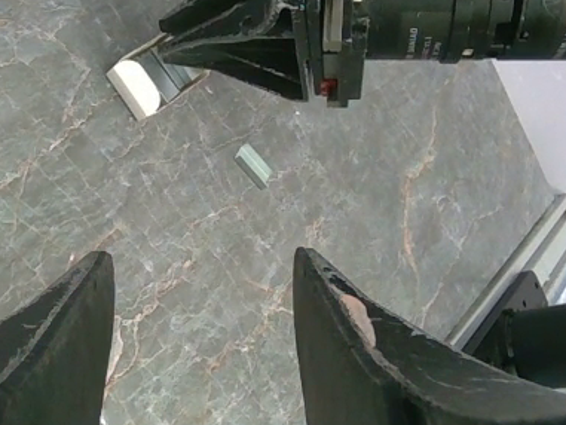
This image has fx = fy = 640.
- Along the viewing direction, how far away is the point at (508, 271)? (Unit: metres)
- 0.604 metres
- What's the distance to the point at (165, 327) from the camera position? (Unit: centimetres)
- 30.3 centimetres
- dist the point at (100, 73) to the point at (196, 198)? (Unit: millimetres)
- 82 millimetres
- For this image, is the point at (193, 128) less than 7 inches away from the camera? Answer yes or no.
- no
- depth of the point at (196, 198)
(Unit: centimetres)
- 34.2 centimetres
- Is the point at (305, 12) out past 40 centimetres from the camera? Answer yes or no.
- no
